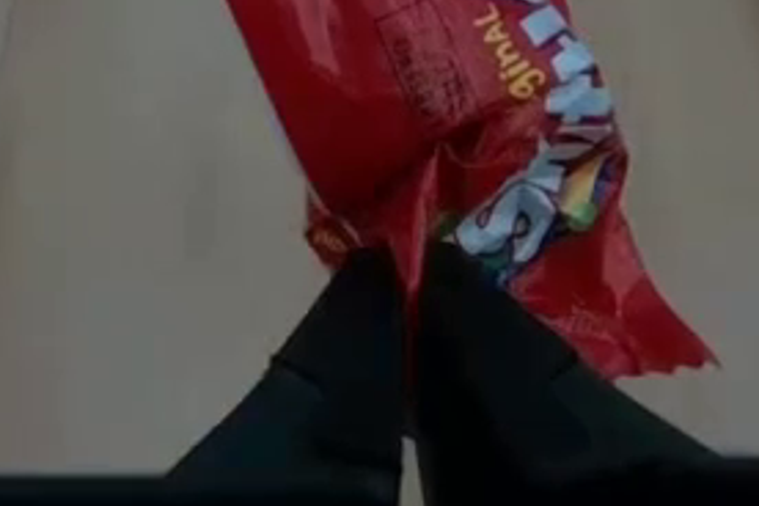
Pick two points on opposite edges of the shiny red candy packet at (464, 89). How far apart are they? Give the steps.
True span ≈ 3.7 cm
Edge pixels: (294, 152), (586, 45)
Span in the image = sqrt((586 - 294)^2 + (152 - 45)^2) = 311 px
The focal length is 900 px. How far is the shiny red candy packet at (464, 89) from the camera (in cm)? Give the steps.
Distance = focal length * true span / span in the image = 900 * 3.7 / 311 = 10.7 cm
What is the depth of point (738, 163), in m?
0.207
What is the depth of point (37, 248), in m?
0.235
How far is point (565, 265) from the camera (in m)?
0.110
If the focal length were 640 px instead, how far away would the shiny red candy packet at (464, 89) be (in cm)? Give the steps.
Distance = focal length * true span / span in the image = 640 * 3.7 / 311 = 7.6 cm
